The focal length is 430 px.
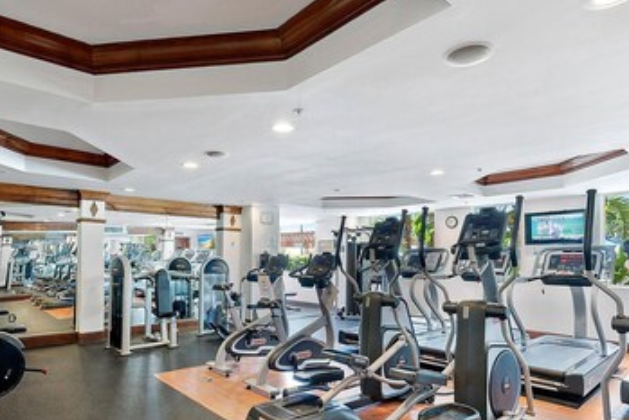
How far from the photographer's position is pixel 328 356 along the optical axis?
4182mm

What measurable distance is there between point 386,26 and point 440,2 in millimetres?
301

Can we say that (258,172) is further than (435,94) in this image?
Yes

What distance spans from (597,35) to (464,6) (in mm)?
871

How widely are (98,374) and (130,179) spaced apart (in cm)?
267

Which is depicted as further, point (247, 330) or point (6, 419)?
point (247, 330)

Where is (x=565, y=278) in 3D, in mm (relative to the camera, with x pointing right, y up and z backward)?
(2156, -638, -3999)

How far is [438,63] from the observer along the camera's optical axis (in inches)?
110

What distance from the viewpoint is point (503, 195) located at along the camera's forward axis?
772cm

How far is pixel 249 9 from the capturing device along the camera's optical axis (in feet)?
8.71

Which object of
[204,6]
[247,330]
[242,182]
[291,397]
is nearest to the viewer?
[204,6]

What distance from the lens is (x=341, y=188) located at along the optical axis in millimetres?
7327

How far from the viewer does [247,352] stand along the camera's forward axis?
218 inches

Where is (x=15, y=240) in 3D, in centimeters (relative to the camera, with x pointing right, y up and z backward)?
(-910, -96, -1222)

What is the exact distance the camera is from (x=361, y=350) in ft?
14.1

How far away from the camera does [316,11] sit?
2.64 m

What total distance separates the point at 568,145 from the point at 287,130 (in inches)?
116

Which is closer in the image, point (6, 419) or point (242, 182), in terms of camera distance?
point (6, 419)

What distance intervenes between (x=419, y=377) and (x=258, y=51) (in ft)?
8.57

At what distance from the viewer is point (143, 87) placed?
2.99 metres

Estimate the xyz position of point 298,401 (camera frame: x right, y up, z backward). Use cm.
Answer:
(-17, -174, -372)

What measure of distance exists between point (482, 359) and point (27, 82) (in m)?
3.72

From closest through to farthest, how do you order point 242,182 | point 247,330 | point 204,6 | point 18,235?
point 204,6
point 247,330
point 242,182
point 18,235
